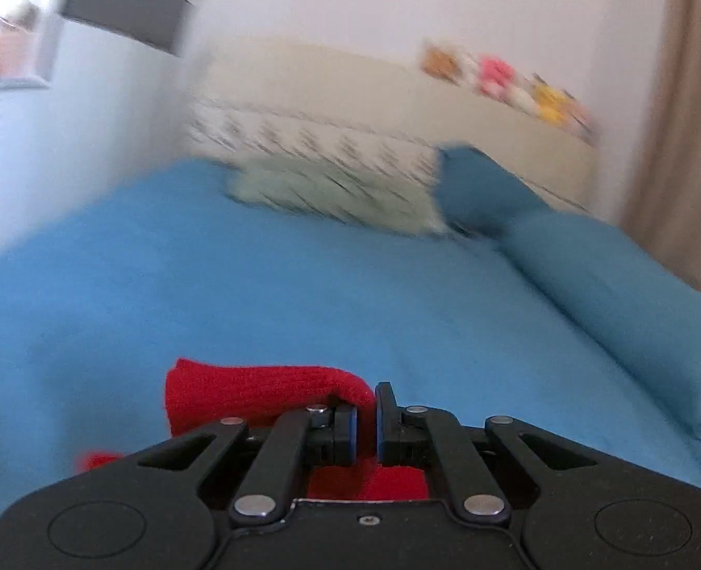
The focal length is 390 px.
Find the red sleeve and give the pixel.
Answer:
[258, 392]

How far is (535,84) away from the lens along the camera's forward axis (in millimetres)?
1519

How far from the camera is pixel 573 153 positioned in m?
1.592

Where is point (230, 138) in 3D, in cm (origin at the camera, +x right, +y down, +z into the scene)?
(-49.5, -60.2, 146.1)

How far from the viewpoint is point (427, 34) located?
1462mm

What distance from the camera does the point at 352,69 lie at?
1451 millimetres

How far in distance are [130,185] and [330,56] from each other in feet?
3.245

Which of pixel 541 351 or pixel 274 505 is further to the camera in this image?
pixel 541 351

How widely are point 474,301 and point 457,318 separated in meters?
0.133

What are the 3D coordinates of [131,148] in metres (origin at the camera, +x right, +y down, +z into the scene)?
(-0.854, -0.542, 1.274)

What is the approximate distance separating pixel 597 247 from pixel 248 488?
1.077 metres

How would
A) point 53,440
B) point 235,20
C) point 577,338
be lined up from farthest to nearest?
point 235,20 > point 577,338 > point 53,440

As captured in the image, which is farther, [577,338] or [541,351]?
[577,338]

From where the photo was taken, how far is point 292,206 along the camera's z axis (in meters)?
1.138

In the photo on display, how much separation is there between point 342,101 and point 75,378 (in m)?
1.457

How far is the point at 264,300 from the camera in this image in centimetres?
59.6

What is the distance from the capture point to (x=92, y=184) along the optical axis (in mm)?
1040

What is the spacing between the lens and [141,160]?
4.579ft
